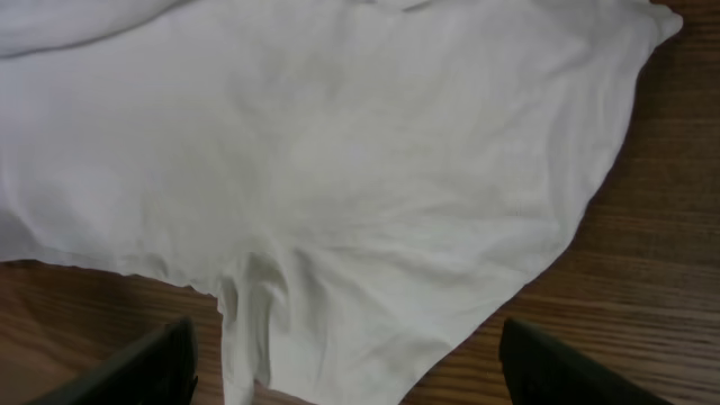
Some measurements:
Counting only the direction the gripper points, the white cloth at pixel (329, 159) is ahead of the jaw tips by 5.9 inches.
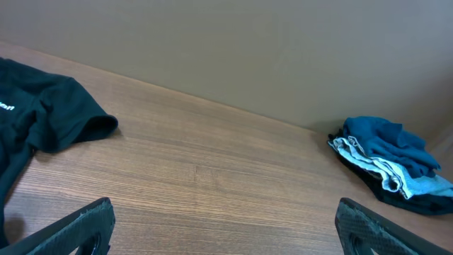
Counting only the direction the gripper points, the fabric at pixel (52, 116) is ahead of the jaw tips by 9.7 inches.
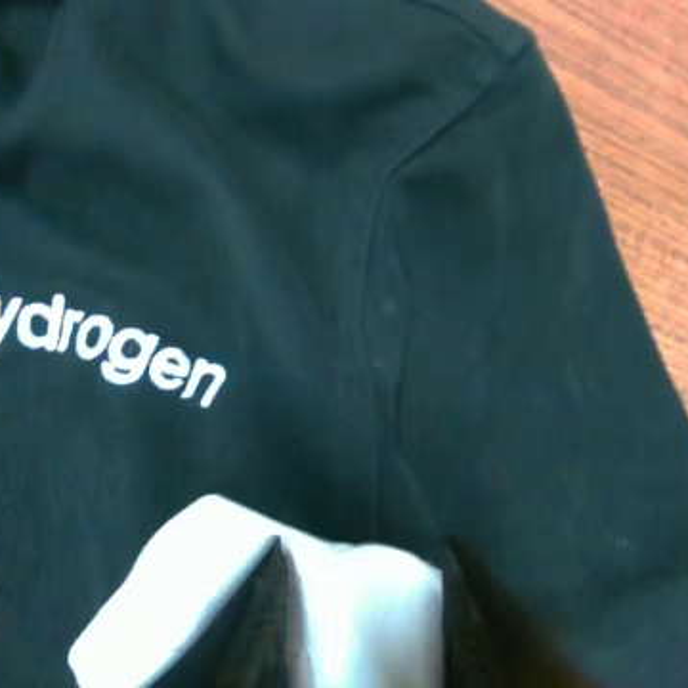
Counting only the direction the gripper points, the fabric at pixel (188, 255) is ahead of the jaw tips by 2.2 inches.
